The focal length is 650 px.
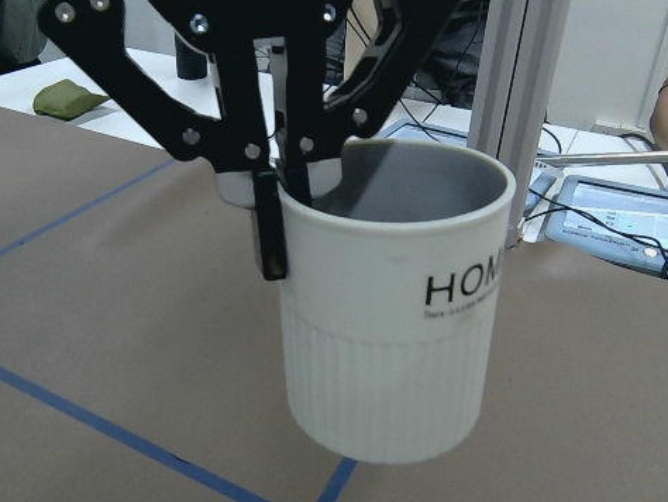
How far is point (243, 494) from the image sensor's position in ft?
1.294

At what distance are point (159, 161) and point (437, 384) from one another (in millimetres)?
655

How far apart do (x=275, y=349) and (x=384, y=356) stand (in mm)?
304

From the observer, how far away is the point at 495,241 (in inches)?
8.23

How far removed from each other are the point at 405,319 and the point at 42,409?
1.097 feet

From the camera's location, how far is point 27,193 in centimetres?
71.6

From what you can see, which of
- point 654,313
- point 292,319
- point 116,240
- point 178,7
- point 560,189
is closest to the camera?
point 178,7

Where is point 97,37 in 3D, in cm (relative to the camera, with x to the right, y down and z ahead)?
(-6.7, -6.0, 18.0)

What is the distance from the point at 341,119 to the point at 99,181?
61.3cm

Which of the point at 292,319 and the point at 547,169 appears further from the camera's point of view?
the point at 547,169

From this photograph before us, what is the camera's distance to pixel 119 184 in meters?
0.749

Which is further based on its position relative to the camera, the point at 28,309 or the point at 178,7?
the point at 28,309

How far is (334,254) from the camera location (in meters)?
0.203

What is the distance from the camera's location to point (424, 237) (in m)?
0.194

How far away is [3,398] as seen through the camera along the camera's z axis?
44.9 centimetres

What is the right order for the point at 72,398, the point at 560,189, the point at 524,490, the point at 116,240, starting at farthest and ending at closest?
the point at 560,189 → the point at 116,240 → the point at 72,398 → the point at 524,490

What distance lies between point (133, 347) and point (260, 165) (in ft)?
1.117

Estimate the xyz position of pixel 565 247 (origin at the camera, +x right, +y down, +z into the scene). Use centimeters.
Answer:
(23.4, -0.4, 67.1)

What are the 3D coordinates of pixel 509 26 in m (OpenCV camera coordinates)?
(0.149, -0.192, 0.561)

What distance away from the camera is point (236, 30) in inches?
7.45

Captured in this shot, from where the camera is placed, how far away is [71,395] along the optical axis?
0.456 m

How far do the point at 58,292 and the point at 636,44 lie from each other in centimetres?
227.9

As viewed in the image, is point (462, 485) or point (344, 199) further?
point (462, 485)
